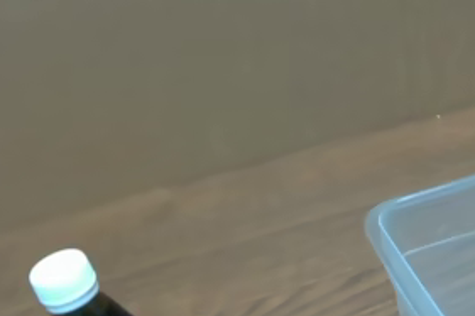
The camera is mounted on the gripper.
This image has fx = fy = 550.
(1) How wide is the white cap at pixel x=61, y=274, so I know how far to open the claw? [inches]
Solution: 1.2 in
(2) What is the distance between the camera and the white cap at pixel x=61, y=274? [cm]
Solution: 27.6 cm
